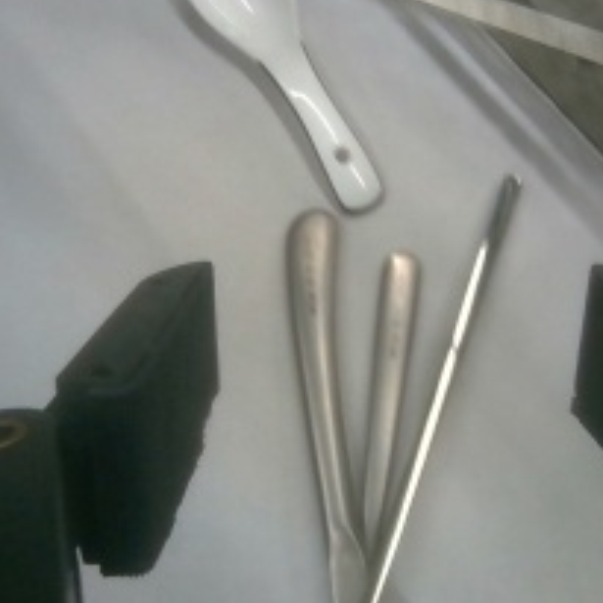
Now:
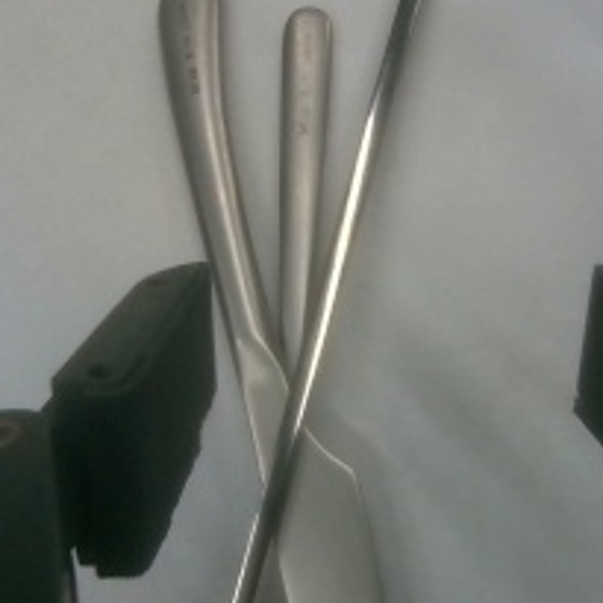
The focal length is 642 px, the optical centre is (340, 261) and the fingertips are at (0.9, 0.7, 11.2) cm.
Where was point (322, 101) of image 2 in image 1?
[408, 331]
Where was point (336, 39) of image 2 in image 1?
[423, 280]
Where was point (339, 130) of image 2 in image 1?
[419, 356]
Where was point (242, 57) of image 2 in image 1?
[349, 284]
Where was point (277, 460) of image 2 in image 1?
out of view
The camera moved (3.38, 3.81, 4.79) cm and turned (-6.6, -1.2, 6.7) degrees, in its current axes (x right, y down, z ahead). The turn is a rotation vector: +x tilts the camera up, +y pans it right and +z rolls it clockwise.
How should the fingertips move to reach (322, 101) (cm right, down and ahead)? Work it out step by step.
Match in image 1: (408, 331)
Lens distortion: small
With the camera's turn undone = (408, 331) rotated by (6.6, 1.2, -6.7) degrees = (425, 248)
Parallax in y = 248 − 101 = 147 px
Pixels from centre = 248 − 261 = -13 px
Depth = (focal length × move down − pixels from centre × move ahead) / parallax = (642 × 3.81 − (-13) × 4.79) / 147 = (2446.02 − (-62.27)) / 147 = 2508.29 / 147 = 17.1 cm
Right of the camera = (x − centre x) × depth / focal length = (322 − 340) × 17.1 / 642 = -0.5 cm
Down from the camera = (y − centre y) × depth / focal length = (101 − 261) × 17.1 / 642 = -4.3 cm
Offset = (right, down, depth) − fingertips = (-0.5, -4.3, 17.1) − (0.9, 0.7, 11.2) = (-1.4, -5.0, 5.9) cm
Is that point where the fingertips would close? no
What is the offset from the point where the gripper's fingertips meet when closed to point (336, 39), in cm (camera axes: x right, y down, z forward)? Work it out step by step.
Match in image 1: (423, 280)
Lens distortion: small
With the camera's turn undone = (423, 280) rotated by (6.6, 1.2, -6.7) degrees = (434, 195)
Parallax in y = 195 − 39 = 156 px
Pixels from centre = 195 − 261 = -66 px
Depth = (focal length × move down − pixels from centre × move ahead) / parallax = (642 × 3.81 − (-66) × 4.79) / 156 = (2446.02 − (-316.14)) / 156 = 2762.16 / 156 = 17.7 cm
Right of the camera = (x − centre x) × depth / focal length = (336 − 340) × 17.7 / 642 = -0.1 cm
Down from the camera = (y − centre y) × depth / focal length = (39 − 261) × 17.7 / 642 = -6.1 cm
Offset = (right, down, depth) − fingertips = (-0.1, -6.1, 17.7) − (0.9, 0.7, 11.2) = (-1.0, -6.8, 6.5) cm
Is that point where the fingertips would close? no
